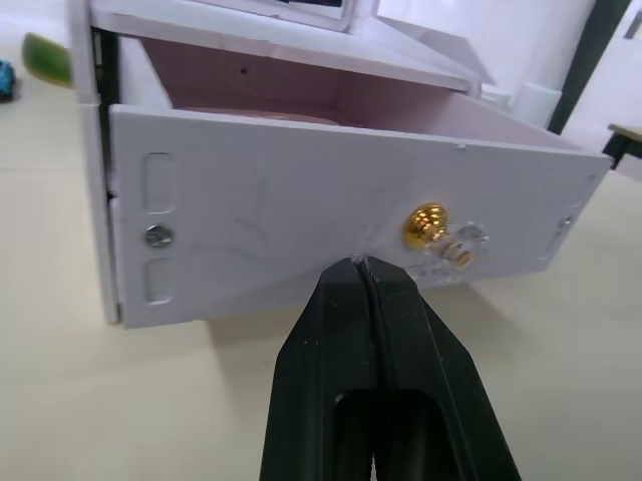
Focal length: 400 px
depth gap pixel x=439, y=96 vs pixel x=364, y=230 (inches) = 3.5
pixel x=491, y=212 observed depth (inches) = 4.6
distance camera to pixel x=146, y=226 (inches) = 3.1
